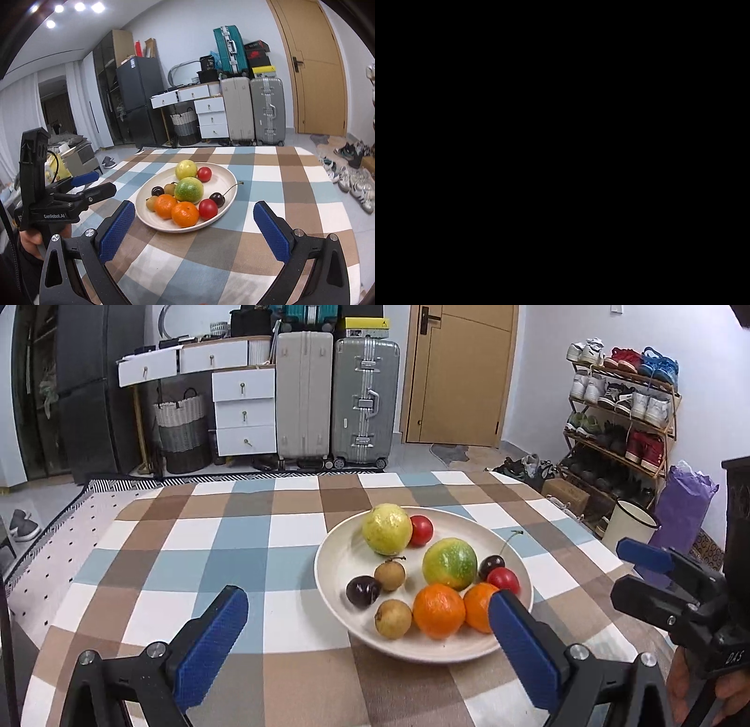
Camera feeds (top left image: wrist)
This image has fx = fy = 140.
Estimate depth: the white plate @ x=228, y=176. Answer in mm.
Estimated at 306 millimeters.
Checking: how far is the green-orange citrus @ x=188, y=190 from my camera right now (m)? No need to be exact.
That's 0.25 meters.
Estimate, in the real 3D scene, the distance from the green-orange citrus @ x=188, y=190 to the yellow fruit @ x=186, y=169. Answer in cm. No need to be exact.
Roughly 8 centimeters.
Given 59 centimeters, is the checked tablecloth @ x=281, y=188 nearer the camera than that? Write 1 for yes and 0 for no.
1
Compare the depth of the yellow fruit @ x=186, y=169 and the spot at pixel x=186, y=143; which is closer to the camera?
the yellow fruit @ x=186, y=169
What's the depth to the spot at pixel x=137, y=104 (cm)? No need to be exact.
Somewhere near 226 centimeters.
